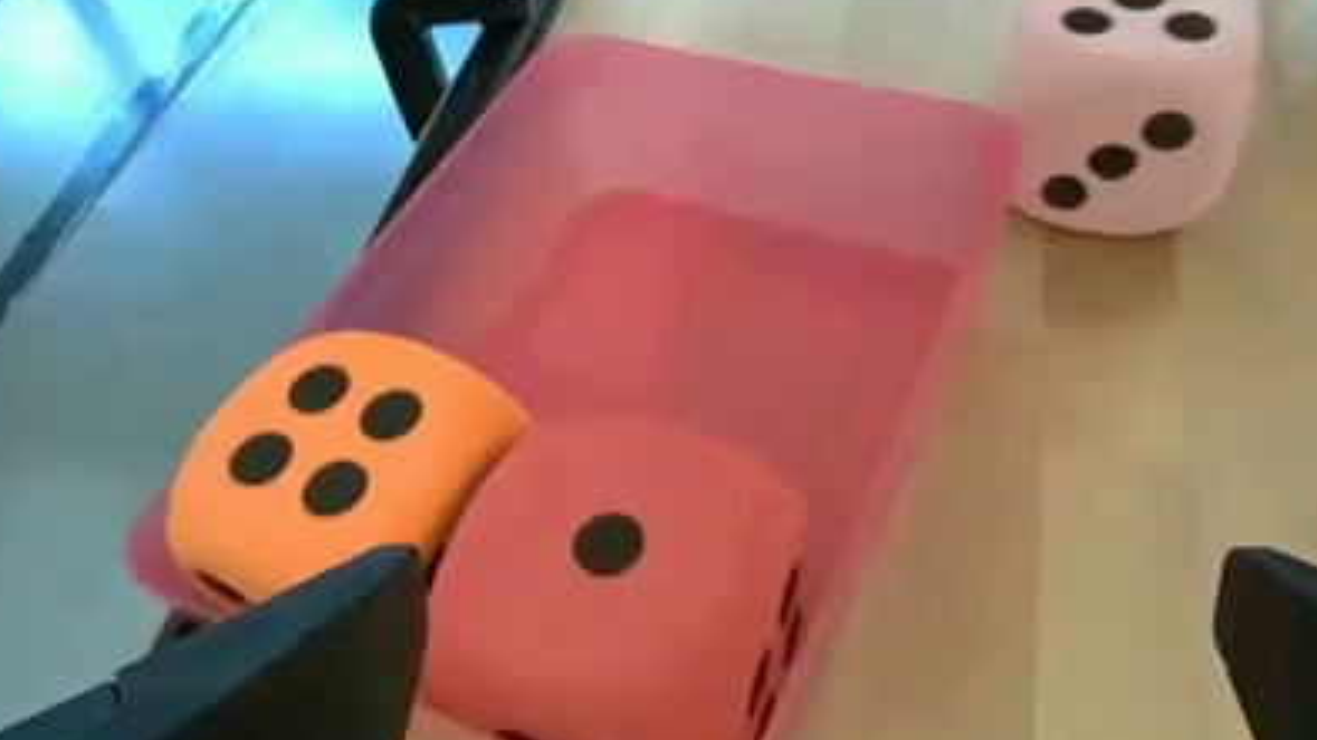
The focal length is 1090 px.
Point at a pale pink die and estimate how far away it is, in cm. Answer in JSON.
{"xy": [1137, 31], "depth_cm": 34.7}
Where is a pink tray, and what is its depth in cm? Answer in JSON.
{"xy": [688, 242], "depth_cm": 44.1}
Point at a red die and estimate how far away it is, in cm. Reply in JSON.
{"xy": [614, 601], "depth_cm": 24.3}
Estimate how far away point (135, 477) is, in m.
1.516
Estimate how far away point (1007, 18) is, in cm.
49.8
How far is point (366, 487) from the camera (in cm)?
26.9
